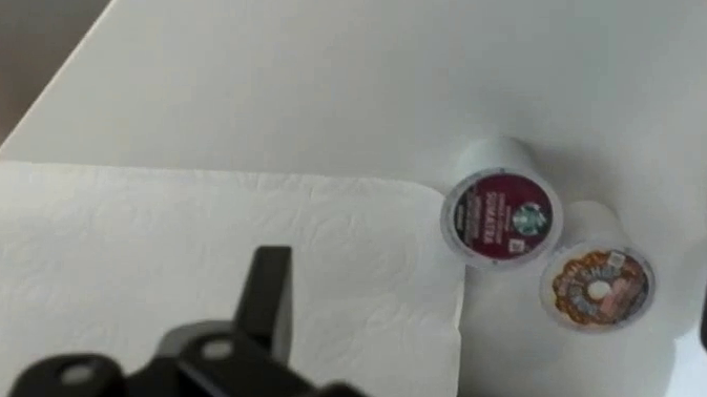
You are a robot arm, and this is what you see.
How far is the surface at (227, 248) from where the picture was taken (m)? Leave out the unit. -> 0.387
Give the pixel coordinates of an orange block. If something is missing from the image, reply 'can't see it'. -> can't see it
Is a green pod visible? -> no
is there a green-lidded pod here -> no
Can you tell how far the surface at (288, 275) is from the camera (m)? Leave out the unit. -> 0.145
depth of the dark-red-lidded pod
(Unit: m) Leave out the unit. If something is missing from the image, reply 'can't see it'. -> 0.314
